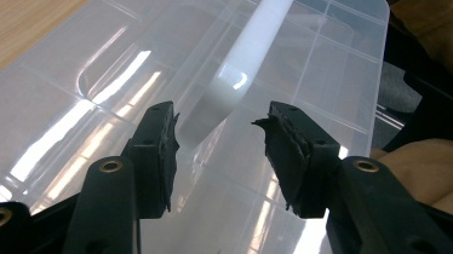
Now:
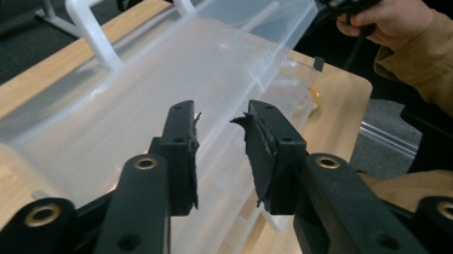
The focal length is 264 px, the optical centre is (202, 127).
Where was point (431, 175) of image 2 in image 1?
[434, 146]
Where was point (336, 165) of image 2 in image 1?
on the gripper
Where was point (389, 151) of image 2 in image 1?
hidden
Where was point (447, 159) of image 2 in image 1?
[446, 126]
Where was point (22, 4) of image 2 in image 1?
out of view
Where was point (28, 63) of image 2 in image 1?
out of view
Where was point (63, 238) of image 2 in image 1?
on the gripper
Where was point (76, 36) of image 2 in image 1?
out of view
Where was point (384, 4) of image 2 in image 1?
out of view
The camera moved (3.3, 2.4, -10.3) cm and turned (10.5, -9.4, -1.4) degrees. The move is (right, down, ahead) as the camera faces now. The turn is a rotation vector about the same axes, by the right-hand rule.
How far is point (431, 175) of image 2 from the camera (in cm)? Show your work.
Same point in image 1: (434, 146)
Lens distortion: small
Without the rotation = (434, 146) rotated by (-10.5, 9.4, 1.4) degrees = (535, 212)
Parallax in x = 535 - 431 = 104 px
Pixels from centre = 535 - 202 = 333 px
Depth = (focal length × move right - pixels from centre × move ahead) / parallax = (264 × 3.3 - 333 × (-10.3)) / 104 = (871.2 - (-3429.9)) / 104 = 4301.1 / 104 = 41.4 cm
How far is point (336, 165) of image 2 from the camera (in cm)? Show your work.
Same point in image 1: it moves with the camera, so can't triangulate
Estimated depth ≈ 7.3 cm
